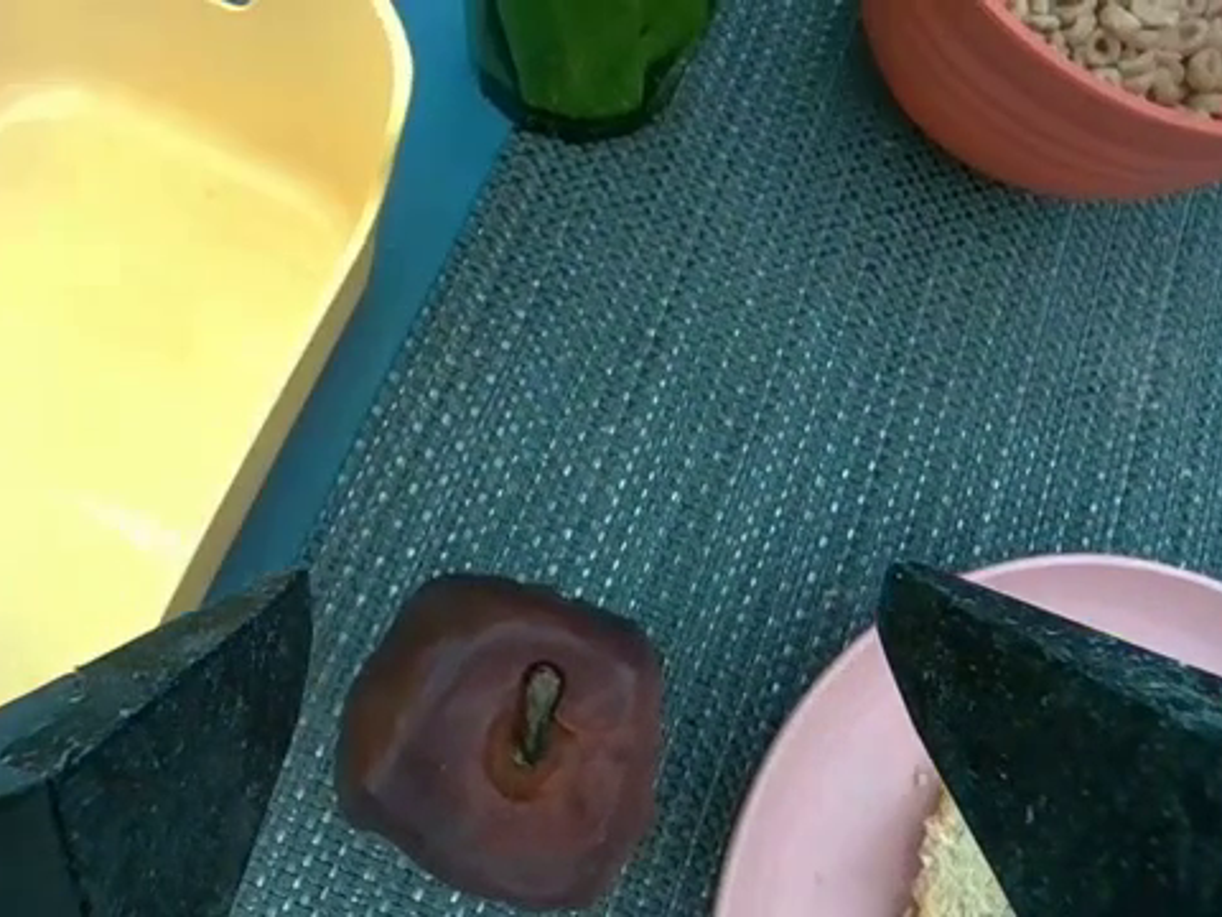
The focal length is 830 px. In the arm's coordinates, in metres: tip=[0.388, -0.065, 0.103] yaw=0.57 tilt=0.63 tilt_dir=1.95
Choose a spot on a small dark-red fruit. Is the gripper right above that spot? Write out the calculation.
Small dark-red fruit: at (505, 734)
Spot straight below the gripper: (563, 629)
Gap right in the picture ≈ -0.009 m
Gap up in the picture ≈ -0.018 m
Picture right, in the arm's axes = (cos(yaw), sin(yaw)) = (cos(0.57), sin(0.57)) = (0.842, 0.540)
Picture up, in the arm's axes = (-sin(yaw), cos(yaw)) = (-0.540, 0.842)
Move = gap right * picture right + gap up * picture up = -0.009 * (0.842, 0.540) + (-0.018) * (-0.540, 0.842) = (0.002, -0.020) m
Target = tip + move = (0.388, -0.065) + (0.002, -0.020) = (0.390, -0.085) m
Distance to move = sqrt(0.002^2 + (-0.020)^2) = 0.02010 m
Lined up (within 0.02 m)? 0.02010 >= 0.02, so no
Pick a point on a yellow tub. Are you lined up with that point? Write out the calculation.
Yellow tub: at (47, 360)
Spot straight below the gripper: (563, 629)
Gap right in the picture ≈ -0.125 m
Gap up in the picture ≈ 0.073 m
Picture right, in the arm's axes = (cos(yaw), sin(yaw)) = (cos(0.57), sin(0.57)) = (0.842, 0.540)
Picture up, in the arm's axes = (-sin(yaw), cos(yaw)) = (-0.540, 0.842)
Move = gap right * picture right + gap up * picture up = -0.125 * (0.842, 0.540) + 0.073 * (-0.540, 0.842) = (-0.145, -0.006) m
Target = tip + move = (0.388, -0.065) + (-0.145, -0.006) = (0.243, -0.071) m
Distance to move = sqrt((-0.145)^2 + (-0.006)^2) = 0.145 m
Lined up (within 0.02 m)? 0.145 >= 0.02, so no
